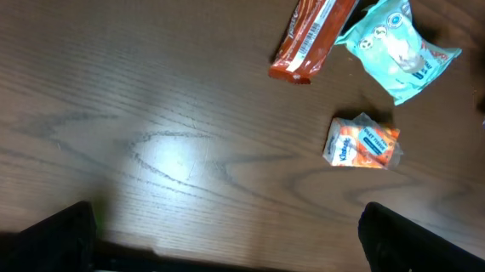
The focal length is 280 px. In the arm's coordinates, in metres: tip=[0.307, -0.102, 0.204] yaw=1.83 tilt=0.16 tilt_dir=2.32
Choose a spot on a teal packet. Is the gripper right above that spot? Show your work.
Teal packet: pixel (405, 62)
Where the gripper would land: (196, 76)
Offset right in the image ≈ 0.202 m
Offset up in the image ≈ 0.021 m
Image right, in the arm's axes = (cos(yaw), sin(yaw)) = (cos(1.83), sin(1.83)) = (-0.256, 0.967)
Image up, in the arm's axes = (-sin(yaw), cos(yaw)) = (-0.967, -0.256)
Move = offset right × image right + offset up × image up = 0.202 × (-0.256, 0.967) + 0.021 × (-0.967, -0.256) = (-0.072, 0.190) m
Goal = tip + move = (0.307, -0.102) + (-0.072, 0.190) = (0.235, 0.088) m
Length of the move = √((-0.072)² + 0.190²) = 0.203 m
Lined up (within 0.02 m)? 0.203 ≥ 0.02, so no
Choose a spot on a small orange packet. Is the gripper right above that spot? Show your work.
Small orange packet: pixel (362, 145)
Where the gripper would land: (196, 76)
Offset right in the image ≈ 0.184 m
Offset up in the image ≈ -0.076 m
Image right, in the arm's axes = (cos(yaw), sin(yaw)) = (cos(1.83), sin(1.83)) = (-0.256, 0.967)
Image up, in the arm's axes = (-sin(yaw), cos(yaw)) = (-0.967, -0.256)
Move = offset right × image right + offset up × image up = 0.184 × (-0.256, 0.967) + (-0.076) × (-0.967, -0.256) = (0.026, 0.197) m
Goal = tip + move = (0.307, -0.102) + (0.026, 0.197) = (0.333, 0.095) m
Length of the move = √(0.026² + 0.197²) = 0.199 m
Lined up (within 0.02 m)? 0.199 ≥ 0.02, so no
